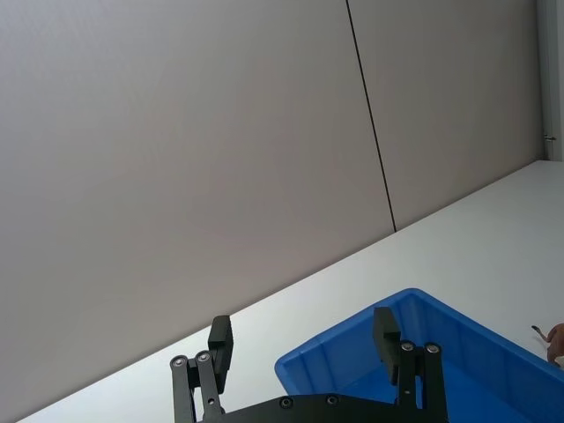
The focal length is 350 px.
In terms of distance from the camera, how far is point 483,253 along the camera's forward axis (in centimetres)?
52.6

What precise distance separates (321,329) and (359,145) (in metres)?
0.319

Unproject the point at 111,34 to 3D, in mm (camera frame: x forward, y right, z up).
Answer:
(444, -222, 222)

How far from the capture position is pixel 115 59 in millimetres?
450

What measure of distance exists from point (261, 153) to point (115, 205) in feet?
0.737

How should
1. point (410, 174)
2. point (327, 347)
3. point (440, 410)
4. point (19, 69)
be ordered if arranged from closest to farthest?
1. point (440, 410)
2. point (327, 347)
3. point (19, 69)
4. point (410, 174)

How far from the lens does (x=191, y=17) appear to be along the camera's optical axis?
47.6cm

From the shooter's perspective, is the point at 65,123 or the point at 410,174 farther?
the point at 410,174

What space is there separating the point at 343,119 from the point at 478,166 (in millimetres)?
341

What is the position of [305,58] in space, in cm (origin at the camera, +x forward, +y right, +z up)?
(54.7, 3.5, 23.4)

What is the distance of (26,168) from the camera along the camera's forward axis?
1.418 ft

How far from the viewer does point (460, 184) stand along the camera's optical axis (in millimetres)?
717

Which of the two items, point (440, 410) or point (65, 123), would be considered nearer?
point (440, 410)

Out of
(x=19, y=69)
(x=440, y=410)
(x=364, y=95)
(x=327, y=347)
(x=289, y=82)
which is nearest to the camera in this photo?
(x=440, y=410)

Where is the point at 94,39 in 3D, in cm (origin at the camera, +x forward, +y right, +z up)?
(43.8, -24.0, 21.3)

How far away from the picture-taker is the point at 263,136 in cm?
54.5

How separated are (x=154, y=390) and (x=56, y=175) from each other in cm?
31.0

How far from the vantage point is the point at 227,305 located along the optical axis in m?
0.574

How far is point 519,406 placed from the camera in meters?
0.289

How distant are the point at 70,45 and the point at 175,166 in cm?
19.5

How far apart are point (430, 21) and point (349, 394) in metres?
0.612

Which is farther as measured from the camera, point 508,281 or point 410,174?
point 410,174

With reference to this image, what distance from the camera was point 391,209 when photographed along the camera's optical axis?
0.669m
